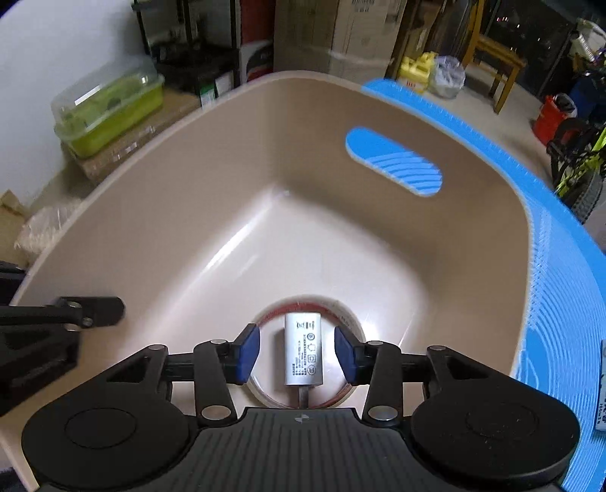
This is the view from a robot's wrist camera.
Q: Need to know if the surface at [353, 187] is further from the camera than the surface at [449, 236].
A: yes
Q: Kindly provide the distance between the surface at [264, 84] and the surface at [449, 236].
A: 17.5 centimeters
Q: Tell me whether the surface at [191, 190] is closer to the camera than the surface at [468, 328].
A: no
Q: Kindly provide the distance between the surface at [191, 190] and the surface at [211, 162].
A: 2.4 centimeters
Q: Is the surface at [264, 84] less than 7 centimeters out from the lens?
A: no
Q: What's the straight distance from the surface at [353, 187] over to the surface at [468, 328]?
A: 14.5 centimeters
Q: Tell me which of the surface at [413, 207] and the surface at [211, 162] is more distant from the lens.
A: the surface at [413, 207]
